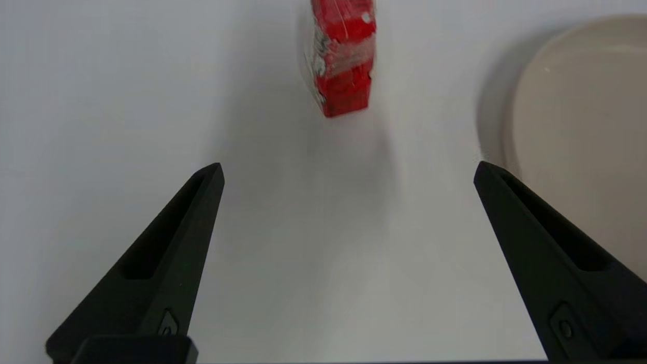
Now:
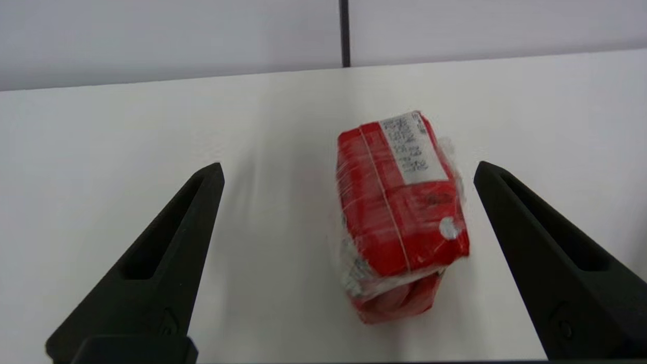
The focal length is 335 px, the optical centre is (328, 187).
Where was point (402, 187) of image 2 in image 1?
[344, 0]
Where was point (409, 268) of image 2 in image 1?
[347, 39]
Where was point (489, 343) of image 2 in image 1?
[402, 130]
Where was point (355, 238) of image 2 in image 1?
[321, 26]
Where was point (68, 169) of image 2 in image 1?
[94, 34]
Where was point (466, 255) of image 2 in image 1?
[374, 33]
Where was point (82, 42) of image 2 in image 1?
out of view
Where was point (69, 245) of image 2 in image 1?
[113, 87]
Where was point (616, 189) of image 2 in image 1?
[491, 43]
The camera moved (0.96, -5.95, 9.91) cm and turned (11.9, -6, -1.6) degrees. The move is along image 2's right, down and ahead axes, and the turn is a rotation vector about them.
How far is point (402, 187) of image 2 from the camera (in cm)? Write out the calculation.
Same point in image 1: (344, 0)
Lens distortion: small
Without the rotation = (344, 0) rotated by (-11.9, 6, 1.6) degrees = (381, 82)
Shift in y = 82 - 187 = -105 px
Pixels from centre = 82 - 187 = -105 px
Depth = (focal length × move down - pixels from centre × move ahead) / shift = (335 × (-5.95) - (-105) × 9.91) / (-105) = (-1993.25 - (-1040.55)) / (-105) = -952.7 / (-105) = 9.1 cm
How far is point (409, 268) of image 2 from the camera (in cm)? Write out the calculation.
Same point in image 1: (347, 39)
Lens distortion: small
Without the rotation = (347, 39) rotated by (-11.9, 6, 1.6) degrees = (383, 116)
Shift in y = 116 - 268 = -152 px
Pixels from centre = 116 - 187 = -71 px
Depth = (focal length × move down - pixels from centre × move ahead) / shift = (335 × (-5.95) - (-71) × 9.91) / (-152) = (-1993.25 - (-703.61)) / (-152) = -1289.64 / (-152) = 8.5 cm
